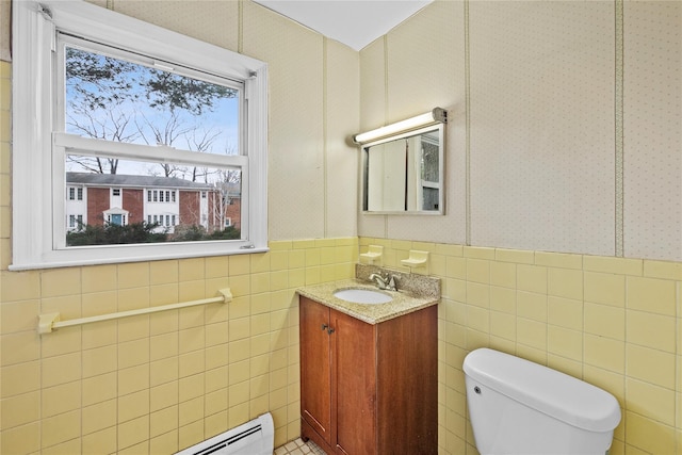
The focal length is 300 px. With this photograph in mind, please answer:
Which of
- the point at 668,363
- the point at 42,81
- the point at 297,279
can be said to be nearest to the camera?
the point at 668,363

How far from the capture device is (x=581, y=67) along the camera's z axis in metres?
1.18

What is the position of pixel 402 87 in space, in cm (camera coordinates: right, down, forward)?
(38, -87, 187)

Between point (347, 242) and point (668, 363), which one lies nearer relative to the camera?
point (668, 363)

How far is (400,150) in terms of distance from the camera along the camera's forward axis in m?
1.88

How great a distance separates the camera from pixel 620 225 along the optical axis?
110 centimetres

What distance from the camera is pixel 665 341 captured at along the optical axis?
1.01 meters

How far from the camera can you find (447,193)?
1646mm

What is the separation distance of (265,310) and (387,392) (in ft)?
2.60

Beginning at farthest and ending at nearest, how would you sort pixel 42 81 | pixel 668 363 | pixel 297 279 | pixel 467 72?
pixel 297 279
pixel 467 72
pixel 42 81
pixel 668 363

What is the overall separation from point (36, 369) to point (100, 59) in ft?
4.45

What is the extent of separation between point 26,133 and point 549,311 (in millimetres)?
2224

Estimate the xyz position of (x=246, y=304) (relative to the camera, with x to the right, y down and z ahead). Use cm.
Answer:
(-53, 43, 168)

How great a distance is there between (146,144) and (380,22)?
1.52m

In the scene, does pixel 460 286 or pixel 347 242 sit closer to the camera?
pixel 460 286

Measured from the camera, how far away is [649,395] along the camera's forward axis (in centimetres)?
104

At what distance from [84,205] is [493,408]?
6.31 feet

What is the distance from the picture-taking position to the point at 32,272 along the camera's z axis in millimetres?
1187

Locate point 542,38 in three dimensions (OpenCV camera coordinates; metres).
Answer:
(0.86, -0.81, 1.29)

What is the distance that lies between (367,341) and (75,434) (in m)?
1.30

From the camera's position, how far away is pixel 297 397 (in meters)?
1.88

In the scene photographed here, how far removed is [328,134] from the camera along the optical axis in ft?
6.63
